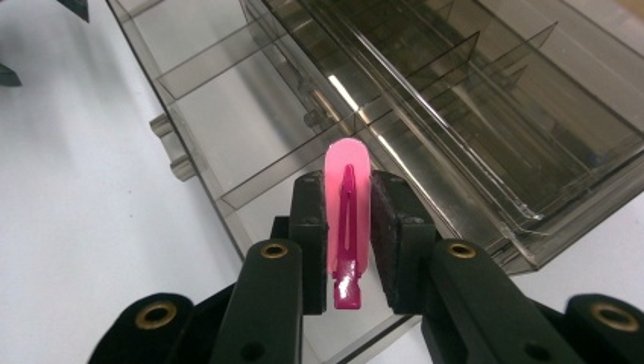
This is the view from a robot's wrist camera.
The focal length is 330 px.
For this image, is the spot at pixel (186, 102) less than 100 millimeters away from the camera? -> nope
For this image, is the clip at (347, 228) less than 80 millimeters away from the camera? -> nope
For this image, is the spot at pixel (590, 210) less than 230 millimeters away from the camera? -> yep
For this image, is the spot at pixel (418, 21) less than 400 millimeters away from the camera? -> yep
